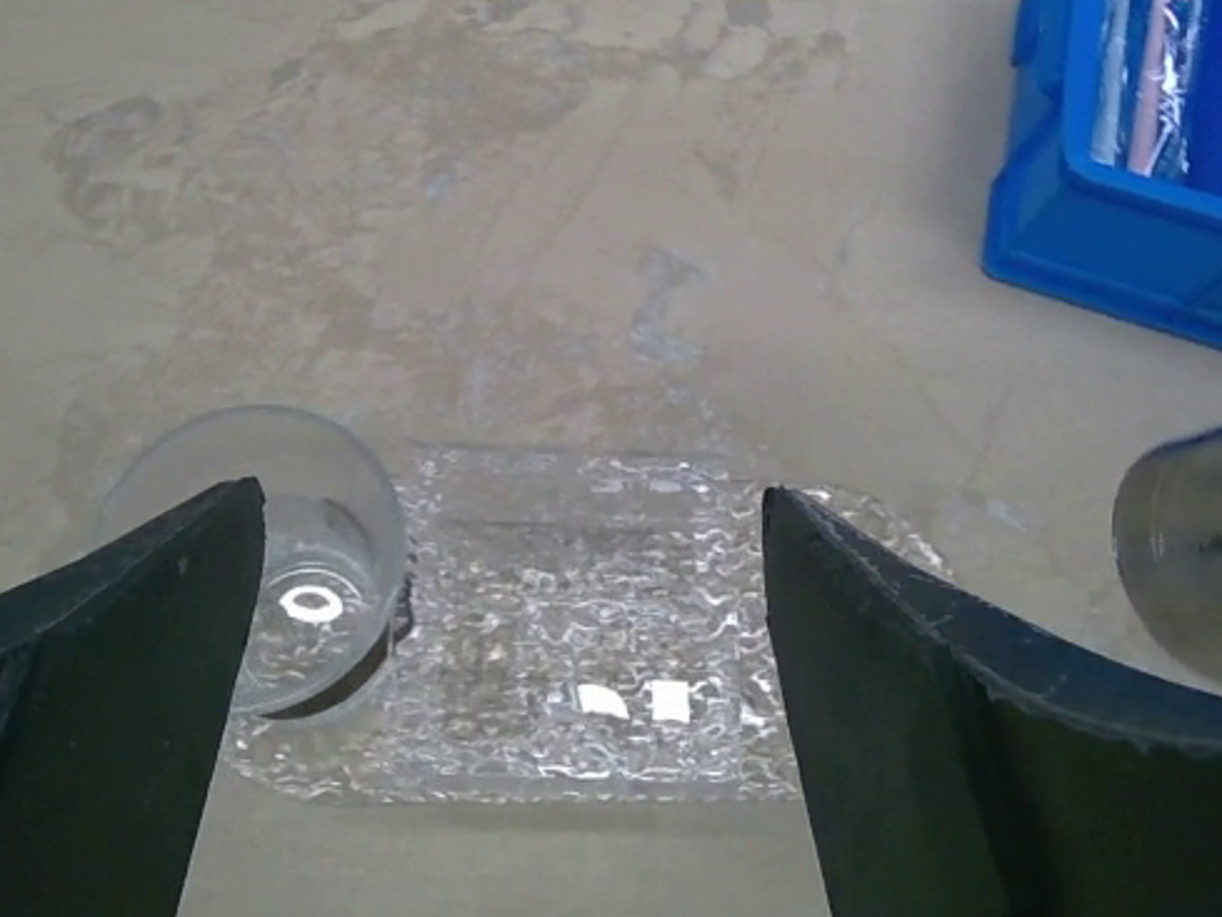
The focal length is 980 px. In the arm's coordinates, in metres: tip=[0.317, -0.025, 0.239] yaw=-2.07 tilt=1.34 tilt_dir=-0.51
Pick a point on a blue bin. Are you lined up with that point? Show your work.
Blue bin: at (1188, 261)
Where the gripper would land if it went straight down: (499, 717)
Error right in the image ≈ 0.276 m
Error up in the image ≈ 0.170 m
Image right, in the arm's axes = (cos(yaw), sin(yaw)) = (cos(-2.07), sin(-2.07)) = (-0.479, -0.878)
Image up, in the arm's axes = (-sin(yaw), cos(yaw)) = (0.878, -0.479)
Move = error right * image right + error up * image up = 0.276 * (-0.479, -0.878) + 0.170 * (0.878, -0.479) = (0.017, -0.324) m
Target = tip + move = (0.317, -0.025) + (0.017, -0.324) = (0.334, -0.349) m
Distance to move = sqrt(0.017^2 + (-0.324)^2) = 0.324 m
Lined up (within 0.02 m)? 0.324 >= 0.02, so no
